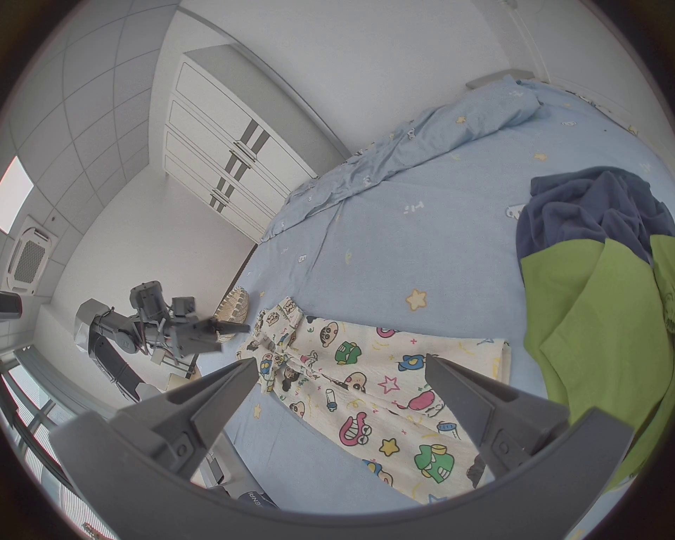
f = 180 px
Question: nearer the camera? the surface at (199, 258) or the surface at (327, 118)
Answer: The surface at (327, 118).

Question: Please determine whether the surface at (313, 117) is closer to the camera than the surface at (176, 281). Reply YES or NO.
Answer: YES.

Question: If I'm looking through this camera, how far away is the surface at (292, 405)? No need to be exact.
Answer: 28 cm.

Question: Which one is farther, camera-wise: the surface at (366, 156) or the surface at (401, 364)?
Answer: The surface at (366, 156).

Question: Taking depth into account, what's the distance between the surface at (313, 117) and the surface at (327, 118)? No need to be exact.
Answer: 13 cm.

